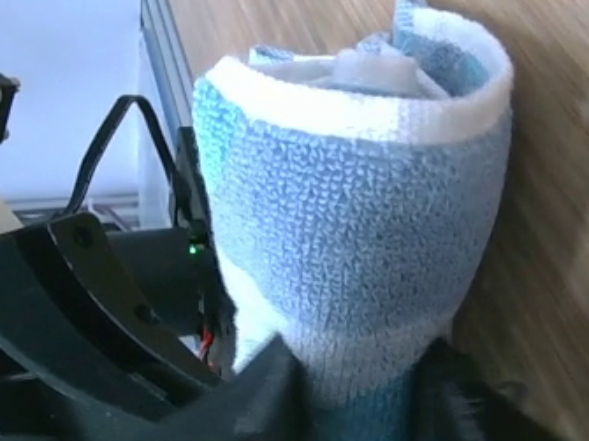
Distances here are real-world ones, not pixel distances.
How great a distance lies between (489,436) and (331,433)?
0.05 meters

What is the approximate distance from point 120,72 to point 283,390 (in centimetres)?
59.5

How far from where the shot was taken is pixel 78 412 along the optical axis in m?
0.20

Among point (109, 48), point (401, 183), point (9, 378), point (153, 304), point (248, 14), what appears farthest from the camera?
point (109, 48)

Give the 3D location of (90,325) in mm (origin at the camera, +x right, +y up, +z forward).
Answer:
(-62, -33, 217)

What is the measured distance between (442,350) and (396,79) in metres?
0.05

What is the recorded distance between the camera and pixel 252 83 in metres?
0.11

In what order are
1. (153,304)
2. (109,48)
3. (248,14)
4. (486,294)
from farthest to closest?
(109,48)
(153,304)
(248,14)
(486,294)

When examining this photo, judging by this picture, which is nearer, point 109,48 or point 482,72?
point 482,72

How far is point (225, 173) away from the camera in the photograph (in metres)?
0.12

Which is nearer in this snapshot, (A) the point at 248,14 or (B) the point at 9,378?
(B) the point at 9,378

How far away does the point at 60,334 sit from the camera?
19.9 cm

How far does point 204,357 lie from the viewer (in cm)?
38.2

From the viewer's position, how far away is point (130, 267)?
1.176ft

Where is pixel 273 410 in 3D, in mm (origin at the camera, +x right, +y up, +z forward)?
(-3, -27, 99)

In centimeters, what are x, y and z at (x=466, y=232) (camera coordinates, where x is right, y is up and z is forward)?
(3.0, -0.2, 11.7)

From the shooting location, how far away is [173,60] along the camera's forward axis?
497 mm

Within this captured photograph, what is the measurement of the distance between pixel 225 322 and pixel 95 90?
0.37 m

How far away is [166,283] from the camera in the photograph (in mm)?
362

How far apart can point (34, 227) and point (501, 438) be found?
0.583ft

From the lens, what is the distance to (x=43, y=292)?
0.677 ft

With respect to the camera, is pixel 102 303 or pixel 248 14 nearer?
pixel 102 303

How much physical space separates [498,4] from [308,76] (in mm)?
44
